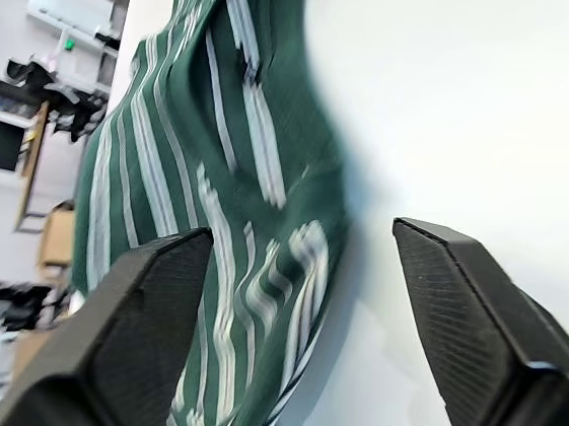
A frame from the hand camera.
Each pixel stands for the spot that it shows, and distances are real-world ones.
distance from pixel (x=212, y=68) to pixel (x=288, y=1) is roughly 69mm
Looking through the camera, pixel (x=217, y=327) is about 184mm away.
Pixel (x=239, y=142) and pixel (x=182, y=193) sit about 58mm from each other.
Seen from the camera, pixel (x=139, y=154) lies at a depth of 243mm.
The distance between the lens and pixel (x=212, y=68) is 227mm.
